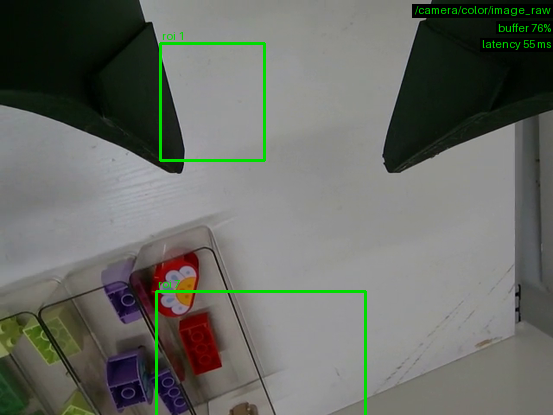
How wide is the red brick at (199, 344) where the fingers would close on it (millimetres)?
34 mm.
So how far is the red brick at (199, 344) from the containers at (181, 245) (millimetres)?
126 mm.
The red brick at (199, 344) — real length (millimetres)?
69 mm.
